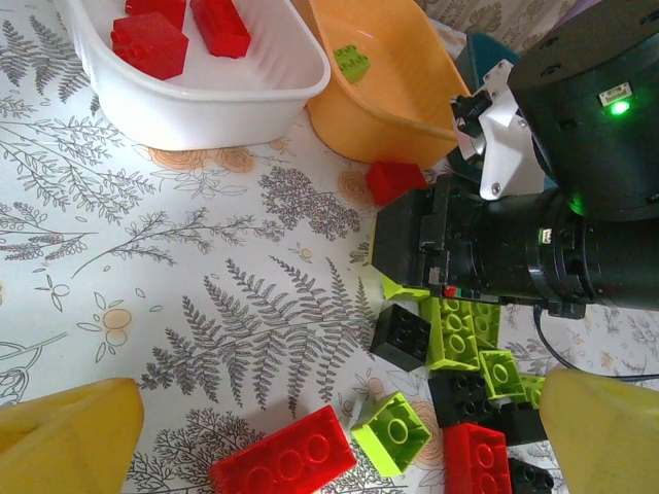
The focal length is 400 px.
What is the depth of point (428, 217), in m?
0.218
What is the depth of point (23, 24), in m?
0.274
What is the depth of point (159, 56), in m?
0.283
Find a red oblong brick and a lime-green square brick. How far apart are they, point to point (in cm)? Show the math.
Red oblong brick: at (284, 461), depth ~ 18.9 cm
Lime-green square brick: at (390, 432), depth ~ 22.8 cm
Gap in the image plane ~ 5.6 cm
Depth gap = 22.8 - 18.9 = 3.9 cm
Straight-line distance = sqrt(gap in the image plane**2 + depth gap**2) = sqrt(5.6**2 + 3.9**2) = 6.8 cm
